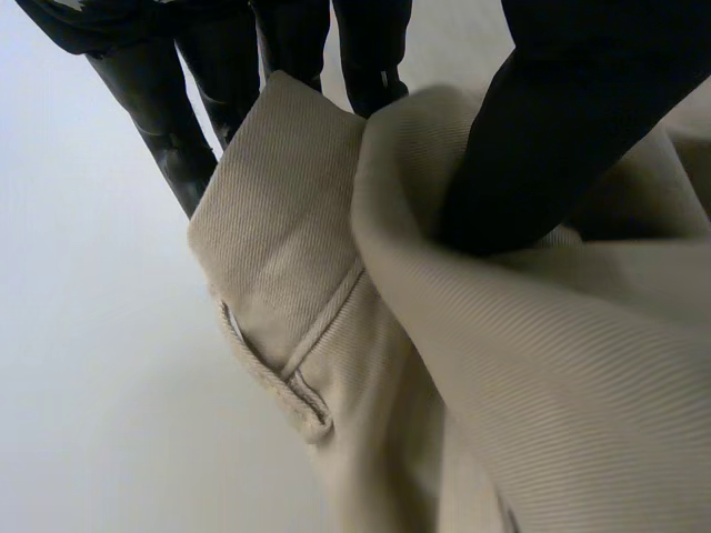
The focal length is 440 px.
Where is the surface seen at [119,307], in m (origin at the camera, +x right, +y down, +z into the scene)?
(-0.284, 0.044, 0.519)

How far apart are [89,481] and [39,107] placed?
0.488 meters

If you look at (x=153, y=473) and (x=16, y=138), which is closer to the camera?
(x=153, y=473)

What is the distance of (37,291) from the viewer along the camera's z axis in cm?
52.9

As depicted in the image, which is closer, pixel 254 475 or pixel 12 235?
pixel 254 475

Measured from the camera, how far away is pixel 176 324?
1.669ft

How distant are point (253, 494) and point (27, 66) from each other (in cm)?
64.5

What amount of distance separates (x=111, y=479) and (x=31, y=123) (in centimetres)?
47.3

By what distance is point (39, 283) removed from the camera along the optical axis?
20.90 inches

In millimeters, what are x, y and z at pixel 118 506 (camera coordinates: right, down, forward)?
(-255, 253, 462)

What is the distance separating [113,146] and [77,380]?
0.300 metres

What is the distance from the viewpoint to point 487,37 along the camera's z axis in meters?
0.495

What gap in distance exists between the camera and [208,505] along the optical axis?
1.498 ft

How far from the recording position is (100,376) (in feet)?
1.636

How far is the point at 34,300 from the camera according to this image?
52.6 centimetres

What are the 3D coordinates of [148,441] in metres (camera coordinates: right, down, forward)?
(-0.229, 0.189, 0.477)

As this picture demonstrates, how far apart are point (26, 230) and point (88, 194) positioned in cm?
8.8

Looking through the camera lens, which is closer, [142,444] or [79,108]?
[142,444]

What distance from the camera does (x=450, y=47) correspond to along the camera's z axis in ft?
1.657

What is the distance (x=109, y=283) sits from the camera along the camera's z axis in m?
0.527

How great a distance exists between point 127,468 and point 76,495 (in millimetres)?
59
